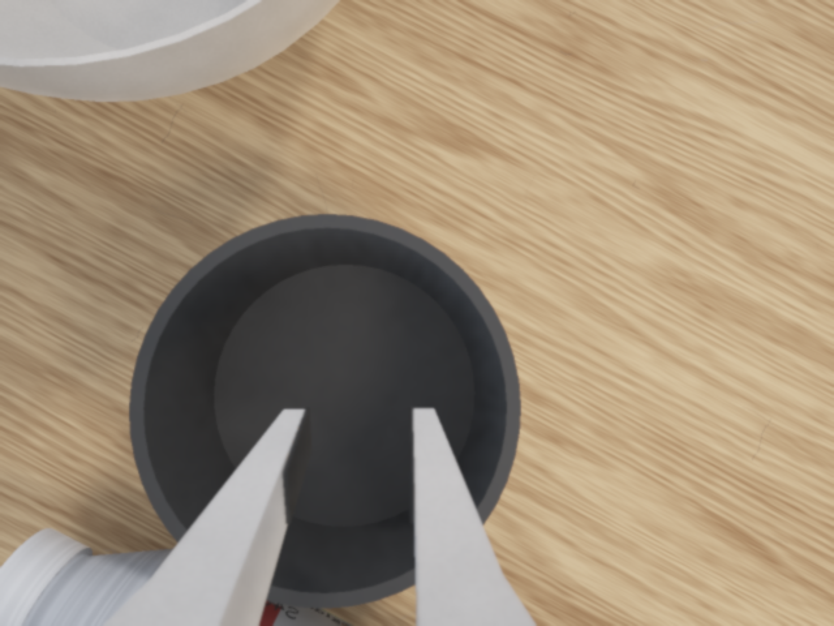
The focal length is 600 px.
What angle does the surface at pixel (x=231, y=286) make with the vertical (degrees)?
3

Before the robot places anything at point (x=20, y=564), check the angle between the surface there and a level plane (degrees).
43

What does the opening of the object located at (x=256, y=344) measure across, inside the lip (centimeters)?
9.3

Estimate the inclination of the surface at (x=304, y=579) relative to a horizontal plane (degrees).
89

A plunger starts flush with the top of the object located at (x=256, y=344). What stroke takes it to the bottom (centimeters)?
4.8

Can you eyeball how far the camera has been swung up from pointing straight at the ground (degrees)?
4

